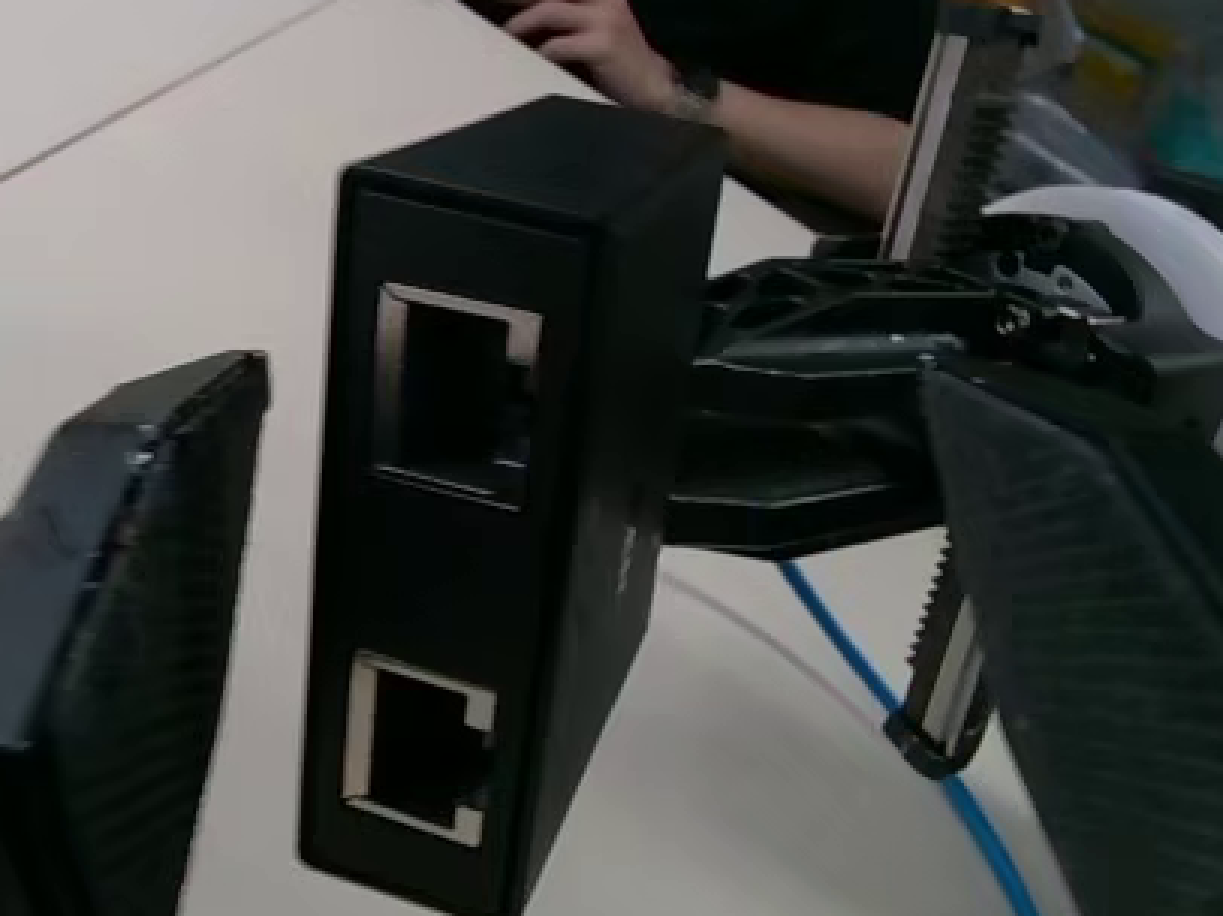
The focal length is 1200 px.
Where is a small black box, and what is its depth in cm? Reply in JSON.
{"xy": [525, 251], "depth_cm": 8.6}
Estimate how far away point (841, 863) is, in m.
0.28
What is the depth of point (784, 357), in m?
0.13
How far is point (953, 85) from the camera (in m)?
0.16
